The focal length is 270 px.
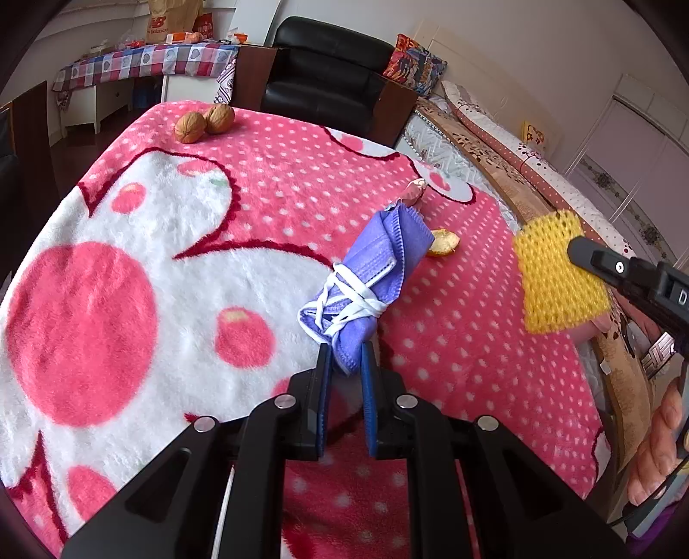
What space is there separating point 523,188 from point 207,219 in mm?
880

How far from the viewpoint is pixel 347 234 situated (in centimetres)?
19.7

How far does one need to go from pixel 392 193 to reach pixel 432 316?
5.88 inches

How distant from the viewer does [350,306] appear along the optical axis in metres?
0.13

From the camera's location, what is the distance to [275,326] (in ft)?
0.42

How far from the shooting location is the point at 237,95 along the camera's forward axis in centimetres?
96.8

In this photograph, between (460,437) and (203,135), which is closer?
(460,437)

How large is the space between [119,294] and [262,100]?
4.251 ft

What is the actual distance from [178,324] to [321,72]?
67.30 inches

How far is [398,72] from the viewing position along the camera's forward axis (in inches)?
48.87

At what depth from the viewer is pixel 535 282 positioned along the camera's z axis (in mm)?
139

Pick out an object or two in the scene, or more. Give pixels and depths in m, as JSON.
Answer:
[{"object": "rolled purple face mask", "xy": [370, 275], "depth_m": 0.128}, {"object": "pink blanket", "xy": [172, 241], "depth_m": 0.134}]

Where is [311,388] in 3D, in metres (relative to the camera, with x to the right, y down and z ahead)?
(-0.012, 0.037, 0.089)

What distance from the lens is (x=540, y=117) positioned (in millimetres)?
1561

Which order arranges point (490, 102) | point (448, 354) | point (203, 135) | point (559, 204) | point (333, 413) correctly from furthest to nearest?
point (490, 102) → point (559, 204) → point (203, 135) → point (448, 354) → point (333, 413)

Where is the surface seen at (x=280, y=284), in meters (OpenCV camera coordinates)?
(-0.037, 0.001, 0.146)

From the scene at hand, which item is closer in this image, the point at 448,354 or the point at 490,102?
the point at 448,354

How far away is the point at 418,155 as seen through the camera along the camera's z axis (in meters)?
1.11
